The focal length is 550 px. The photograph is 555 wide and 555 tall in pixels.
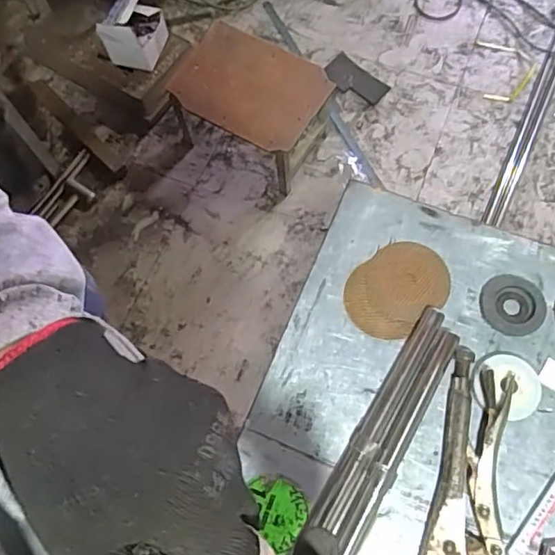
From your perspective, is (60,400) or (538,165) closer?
(60,400)

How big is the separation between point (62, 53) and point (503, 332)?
5.627ft

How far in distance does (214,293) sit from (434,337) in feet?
3.405

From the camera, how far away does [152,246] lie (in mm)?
1575

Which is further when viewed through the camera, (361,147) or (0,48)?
(0,48)

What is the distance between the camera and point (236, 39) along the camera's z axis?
1.460 metres

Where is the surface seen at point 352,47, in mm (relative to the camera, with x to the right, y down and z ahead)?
(250, -768, 1805)

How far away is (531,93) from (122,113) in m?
1.265

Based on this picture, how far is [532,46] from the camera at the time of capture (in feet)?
5.723

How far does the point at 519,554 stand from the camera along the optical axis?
0.466 metres

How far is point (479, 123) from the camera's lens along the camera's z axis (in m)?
1.649

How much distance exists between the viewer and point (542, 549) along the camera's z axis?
467mm

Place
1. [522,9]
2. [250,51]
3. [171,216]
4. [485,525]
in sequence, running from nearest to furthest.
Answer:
[485,525], [250,51], [171,216], [522,9]

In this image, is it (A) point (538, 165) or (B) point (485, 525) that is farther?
(A) point (538, 165)

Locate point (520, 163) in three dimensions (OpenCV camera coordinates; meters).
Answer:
(0.719, -0.337, 1.600)

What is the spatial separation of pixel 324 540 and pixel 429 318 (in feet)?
0.996

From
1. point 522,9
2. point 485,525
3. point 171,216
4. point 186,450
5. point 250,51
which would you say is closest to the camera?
point 186,450

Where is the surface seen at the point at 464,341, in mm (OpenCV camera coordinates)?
(183, 63, 535)

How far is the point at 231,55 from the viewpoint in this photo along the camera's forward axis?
143.8 cm

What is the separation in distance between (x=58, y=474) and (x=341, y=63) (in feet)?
5.627

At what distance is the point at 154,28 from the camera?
5.239 ft

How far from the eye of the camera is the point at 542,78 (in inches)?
65.68

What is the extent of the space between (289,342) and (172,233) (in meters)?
1.095
